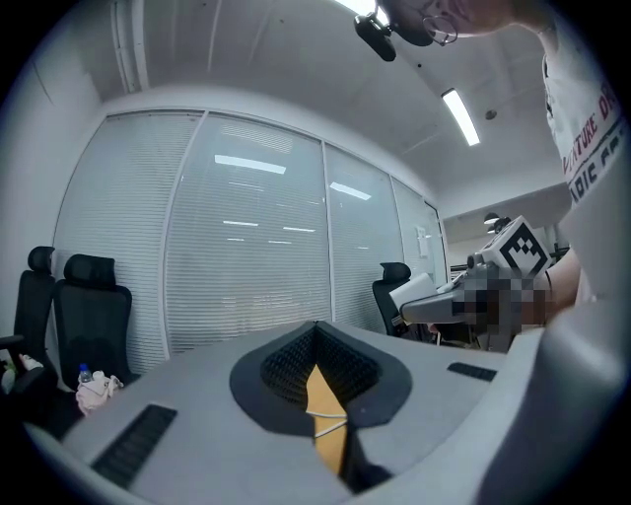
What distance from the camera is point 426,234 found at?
2.152 meters

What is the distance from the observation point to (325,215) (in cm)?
116.4

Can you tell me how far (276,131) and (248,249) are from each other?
105.2 cm

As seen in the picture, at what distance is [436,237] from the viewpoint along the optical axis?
2.474 metres

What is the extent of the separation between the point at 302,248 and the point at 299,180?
544 millimetres

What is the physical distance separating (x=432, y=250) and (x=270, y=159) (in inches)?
109.57

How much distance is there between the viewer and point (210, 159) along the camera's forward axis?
79.3cm

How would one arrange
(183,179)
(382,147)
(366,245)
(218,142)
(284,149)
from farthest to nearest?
(382,147), (366,245), (284,149), (218,142), (183,179)

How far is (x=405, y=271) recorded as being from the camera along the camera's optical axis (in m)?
1.174

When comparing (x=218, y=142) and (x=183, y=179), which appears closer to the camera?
(x=183, y=179)

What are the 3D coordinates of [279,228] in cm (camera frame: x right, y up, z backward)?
(-23.5, 14.9, -96.8)

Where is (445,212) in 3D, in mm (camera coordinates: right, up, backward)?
(2997, 877, -2720)

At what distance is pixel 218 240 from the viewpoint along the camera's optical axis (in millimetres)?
777

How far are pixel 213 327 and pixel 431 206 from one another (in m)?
3.907

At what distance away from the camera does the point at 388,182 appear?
5.796 feet

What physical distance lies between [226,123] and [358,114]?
2.004 metres

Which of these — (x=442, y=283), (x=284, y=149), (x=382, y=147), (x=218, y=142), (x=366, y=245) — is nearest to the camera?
(x=218, y=142)

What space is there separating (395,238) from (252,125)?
1834 millimetres

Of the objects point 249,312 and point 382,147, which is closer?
point 249,312

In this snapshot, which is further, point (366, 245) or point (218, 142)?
point (366, 245)

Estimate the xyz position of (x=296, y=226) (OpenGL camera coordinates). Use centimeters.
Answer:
(-13.0, 17.1, -102.9)

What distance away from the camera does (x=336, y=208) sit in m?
1.224

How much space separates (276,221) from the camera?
0.965 meters
